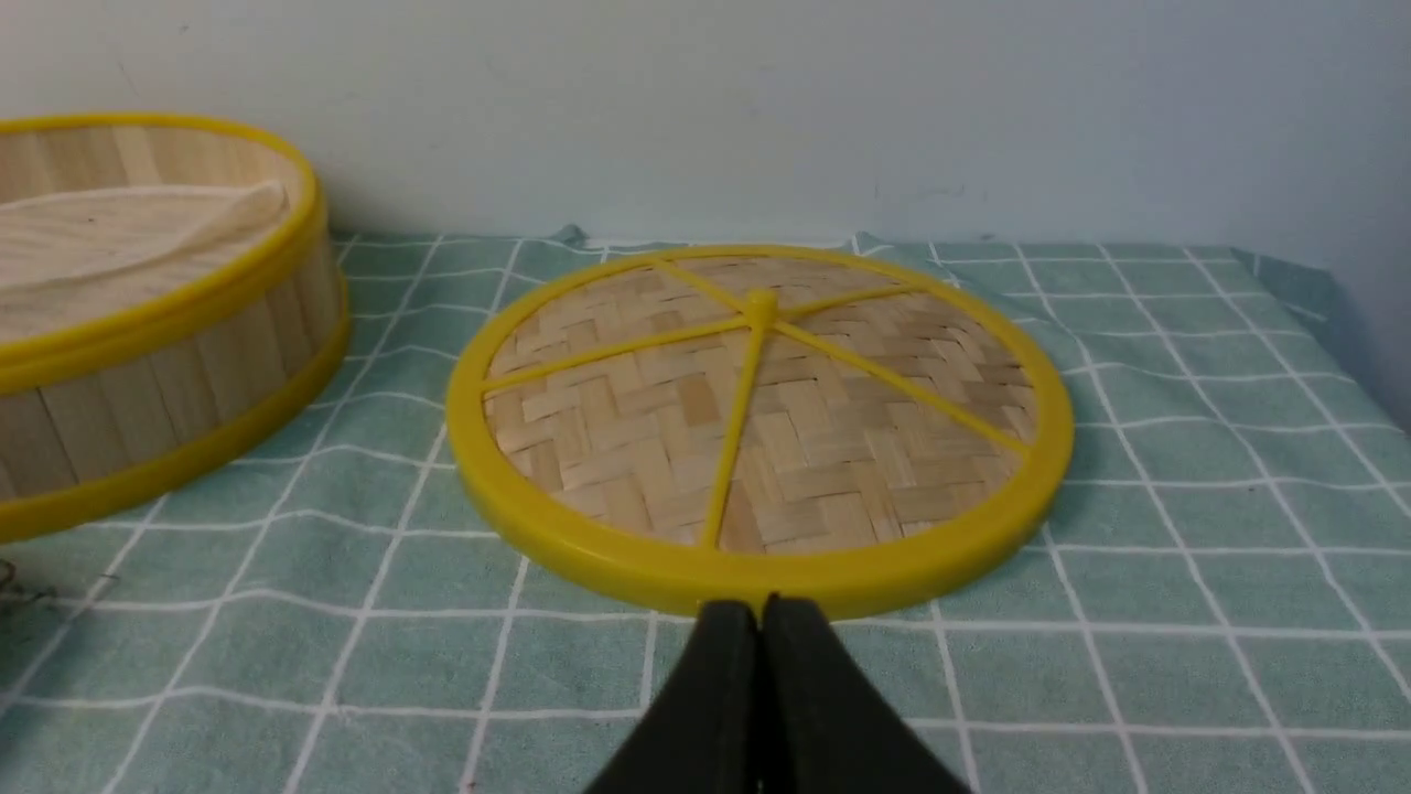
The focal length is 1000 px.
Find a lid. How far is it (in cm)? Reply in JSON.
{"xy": [762, 404], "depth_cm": 37.9}
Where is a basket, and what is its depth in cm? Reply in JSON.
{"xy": [173, 301], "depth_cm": 36.0}
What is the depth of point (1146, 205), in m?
0.564
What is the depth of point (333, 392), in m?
0.435
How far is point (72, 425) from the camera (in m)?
0.345
